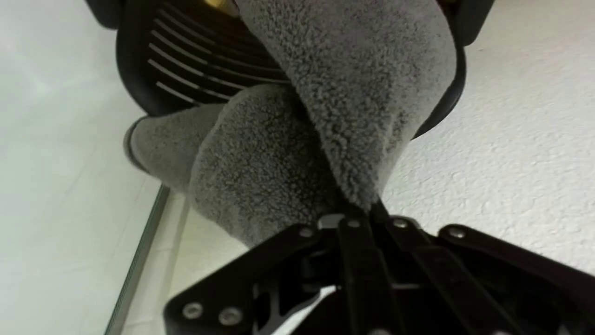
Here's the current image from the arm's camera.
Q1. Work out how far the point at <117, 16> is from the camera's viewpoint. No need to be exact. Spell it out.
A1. fifty-one centimetres

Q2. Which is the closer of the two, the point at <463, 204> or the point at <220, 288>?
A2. the point at <220, 288>

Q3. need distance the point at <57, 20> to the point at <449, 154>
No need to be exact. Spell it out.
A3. one hundred thirty-two centimetres

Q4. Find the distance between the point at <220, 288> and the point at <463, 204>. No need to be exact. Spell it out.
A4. forty-three centimetres

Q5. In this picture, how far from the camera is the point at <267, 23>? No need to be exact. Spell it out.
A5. fifteen centimetres

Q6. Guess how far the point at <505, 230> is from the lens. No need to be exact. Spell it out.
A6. forty centimetres

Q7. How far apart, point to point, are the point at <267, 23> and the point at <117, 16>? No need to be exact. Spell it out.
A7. forty-seven centimetres

